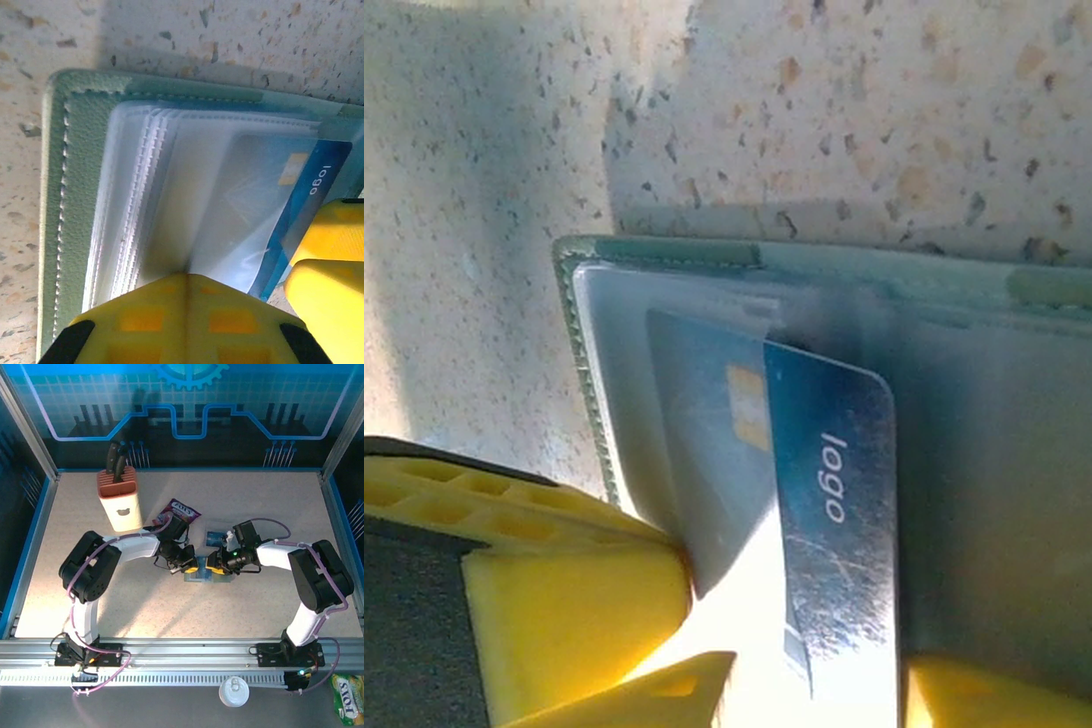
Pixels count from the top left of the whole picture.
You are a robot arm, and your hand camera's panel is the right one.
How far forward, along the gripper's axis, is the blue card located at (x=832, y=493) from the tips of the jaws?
0.3 inches

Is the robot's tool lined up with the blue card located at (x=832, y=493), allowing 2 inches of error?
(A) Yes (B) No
A

